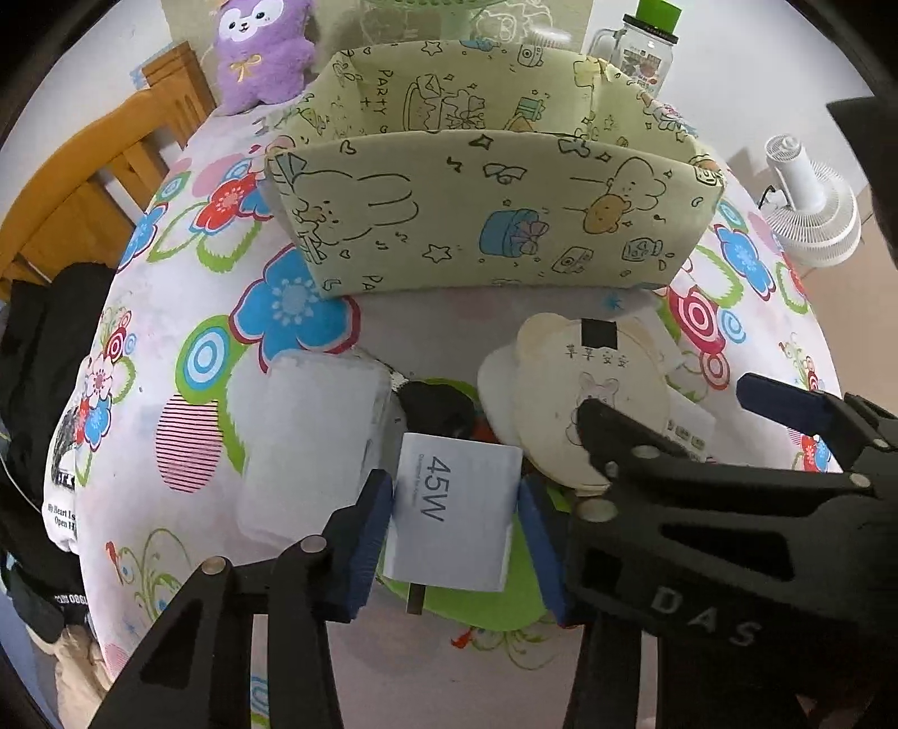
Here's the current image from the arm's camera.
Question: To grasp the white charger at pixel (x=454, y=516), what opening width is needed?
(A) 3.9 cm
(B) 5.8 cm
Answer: (A)

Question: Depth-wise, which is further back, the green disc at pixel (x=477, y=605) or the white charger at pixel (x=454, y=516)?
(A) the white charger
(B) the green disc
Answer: (B)

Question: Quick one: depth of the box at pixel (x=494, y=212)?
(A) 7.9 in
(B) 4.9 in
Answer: (B)

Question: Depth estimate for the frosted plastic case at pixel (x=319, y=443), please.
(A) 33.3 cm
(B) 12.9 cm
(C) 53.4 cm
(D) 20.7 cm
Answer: (B)

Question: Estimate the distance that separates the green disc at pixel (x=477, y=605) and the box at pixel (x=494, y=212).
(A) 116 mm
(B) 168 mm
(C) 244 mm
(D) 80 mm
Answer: (B)

